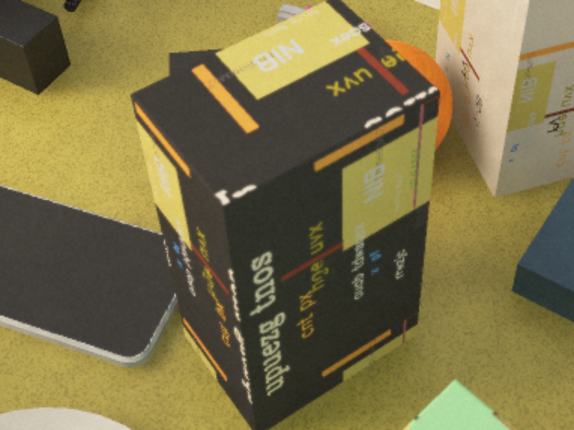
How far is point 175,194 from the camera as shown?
0.381 metres

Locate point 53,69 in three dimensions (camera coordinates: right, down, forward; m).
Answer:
(-0.135, -0.084, 0.601)

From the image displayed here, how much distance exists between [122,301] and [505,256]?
0.621ft

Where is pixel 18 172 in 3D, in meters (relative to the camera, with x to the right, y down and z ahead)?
(-0.144, -0.023, 0.565)

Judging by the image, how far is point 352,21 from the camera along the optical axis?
1.261ft

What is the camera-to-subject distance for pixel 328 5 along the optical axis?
0.391m

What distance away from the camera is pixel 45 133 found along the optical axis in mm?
582

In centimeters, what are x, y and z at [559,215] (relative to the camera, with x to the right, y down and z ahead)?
(13.3, 0.0, 50.2)

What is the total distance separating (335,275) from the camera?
407 mm

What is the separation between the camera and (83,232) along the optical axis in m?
0.528

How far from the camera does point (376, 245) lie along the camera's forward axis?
1.346 ft

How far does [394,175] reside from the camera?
1.253 ft

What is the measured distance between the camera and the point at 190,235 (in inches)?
15.39
